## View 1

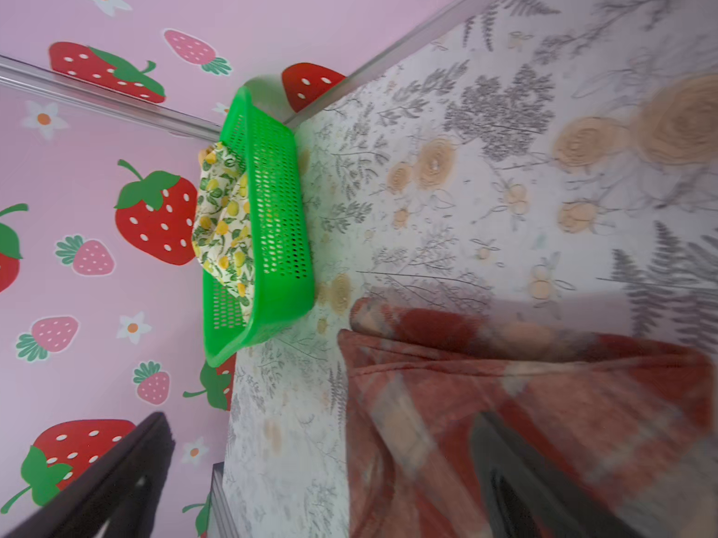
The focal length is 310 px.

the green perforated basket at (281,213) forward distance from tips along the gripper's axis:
13 inches.
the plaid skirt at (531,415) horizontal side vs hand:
Right.
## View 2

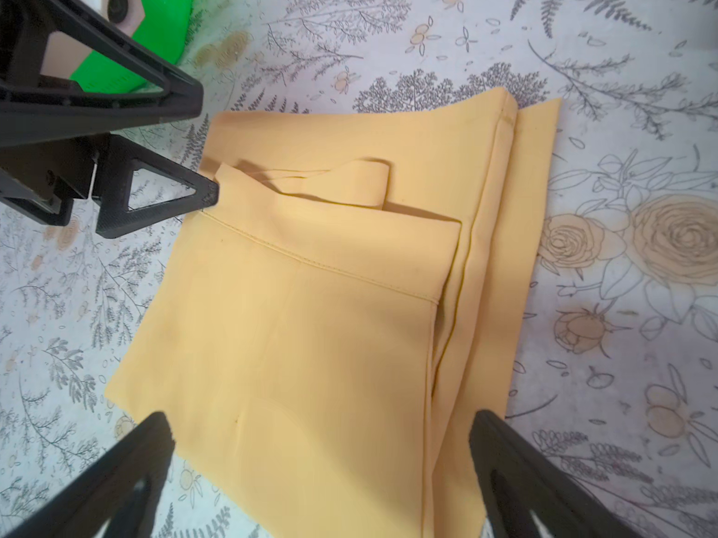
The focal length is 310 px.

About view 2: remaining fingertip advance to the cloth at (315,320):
3 inches.
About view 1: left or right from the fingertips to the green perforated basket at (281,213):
Left.
